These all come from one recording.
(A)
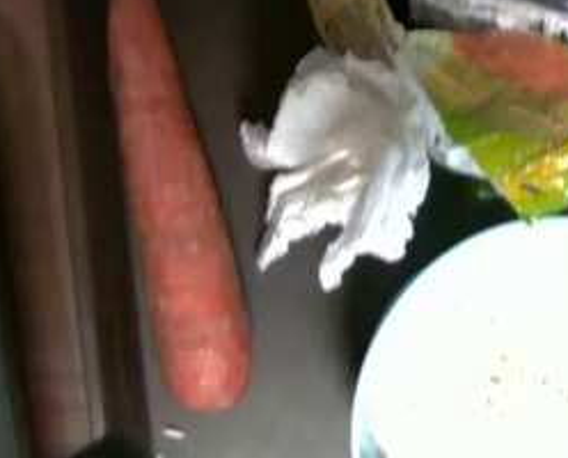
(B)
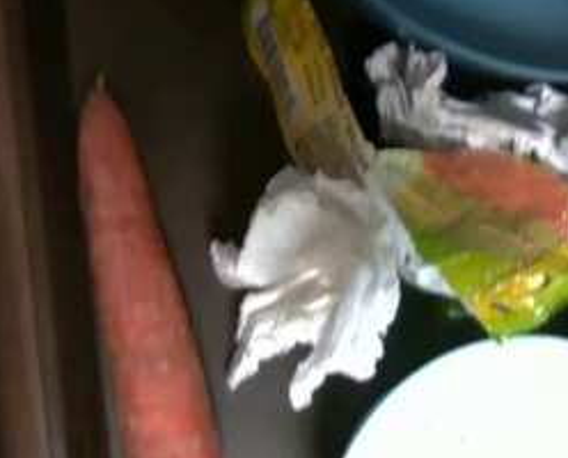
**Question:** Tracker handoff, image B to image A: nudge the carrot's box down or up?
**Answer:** up

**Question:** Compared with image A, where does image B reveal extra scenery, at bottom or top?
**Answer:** top

